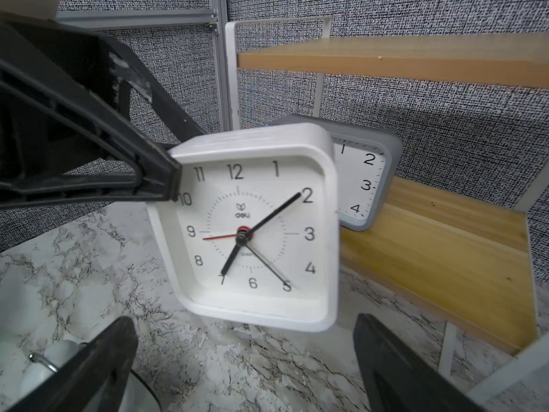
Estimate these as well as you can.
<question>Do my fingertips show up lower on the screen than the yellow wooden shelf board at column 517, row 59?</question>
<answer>yes</answer>
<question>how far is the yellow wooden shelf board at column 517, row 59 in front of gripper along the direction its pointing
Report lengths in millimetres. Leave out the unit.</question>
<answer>69</answer>
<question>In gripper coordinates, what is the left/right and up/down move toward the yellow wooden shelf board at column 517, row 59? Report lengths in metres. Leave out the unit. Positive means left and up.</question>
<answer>[-0.134, 0.095]</answer>
